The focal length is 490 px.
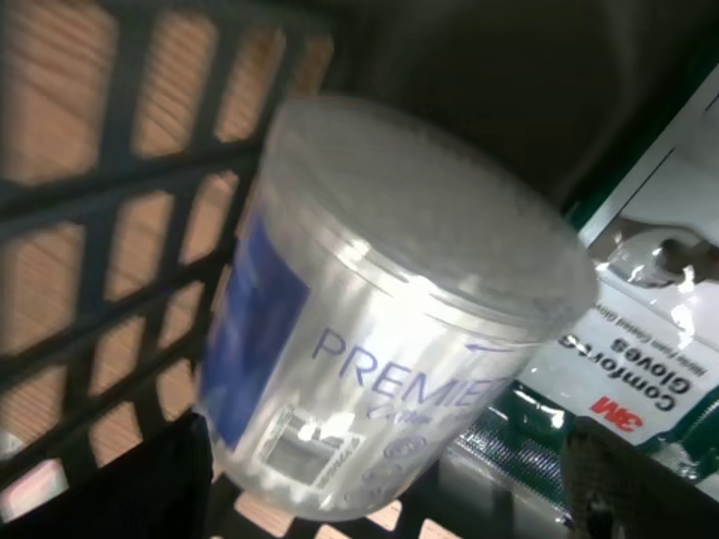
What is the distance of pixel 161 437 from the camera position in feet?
0.27

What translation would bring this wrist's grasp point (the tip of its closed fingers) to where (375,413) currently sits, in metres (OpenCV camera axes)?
(-0.001, -0.004, 0.006)

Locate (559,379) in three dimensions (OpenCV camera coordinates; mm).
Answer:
(66, 36, 156)

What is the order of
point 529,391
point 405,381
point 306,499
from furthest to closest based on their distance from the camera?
point 529,391 → point 306,499 → point 405,381

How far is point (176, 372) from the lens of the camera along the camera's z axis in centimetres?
16.2

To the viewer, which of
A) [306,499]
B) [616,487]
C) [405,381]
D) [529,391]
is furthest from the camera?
[529,391]

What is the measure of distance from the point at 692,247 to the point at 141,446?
0.440 feet

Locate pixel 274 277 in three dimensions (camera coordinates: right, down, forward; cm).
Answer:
(-1.6, 0.2, 9.4)

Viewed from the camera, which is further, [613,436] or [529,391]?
[529,391]

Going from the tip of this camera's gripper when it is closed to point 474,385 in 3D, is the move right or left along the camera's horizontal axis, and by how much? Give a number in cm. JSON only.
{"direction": "right", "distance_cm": 1.9}

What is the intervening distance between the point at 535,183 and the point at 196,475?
0.366 ft

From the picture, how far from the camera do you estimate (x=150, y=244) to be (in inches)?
4.37

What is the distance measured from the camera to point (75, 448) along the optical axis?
0.433ft

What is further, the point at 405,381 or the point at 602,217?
the point at 602,217

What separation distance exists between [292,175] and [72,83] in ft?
0.12

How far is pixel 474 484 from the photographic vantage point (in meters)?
0.19

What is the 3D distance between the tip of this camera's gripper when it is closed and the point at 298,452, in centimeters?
2.4

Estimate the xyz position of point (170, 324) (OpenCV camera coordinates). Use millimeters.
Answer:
(-54, 16, 141)

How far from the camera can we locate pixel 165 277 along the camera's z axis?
0.12 metres

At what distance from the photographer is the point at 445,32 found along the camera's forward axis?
0.419ft

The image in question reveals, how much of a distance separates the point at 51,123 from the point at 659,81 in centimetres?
12.9

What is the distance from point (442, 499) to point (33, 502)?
136 millimetres

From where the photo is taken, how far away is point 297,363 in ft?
0.32

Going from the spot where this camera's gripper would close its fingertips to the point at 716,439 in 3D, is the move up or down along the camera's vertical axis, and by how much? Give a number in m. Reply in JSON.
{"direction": "down", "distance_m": 0.019}

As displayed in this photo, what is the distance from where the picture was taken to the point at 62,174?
7.8 cm

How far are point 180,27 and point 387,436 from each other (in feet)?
0.28

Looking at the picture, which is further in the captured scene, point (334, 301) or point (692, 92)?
point (692, 92)
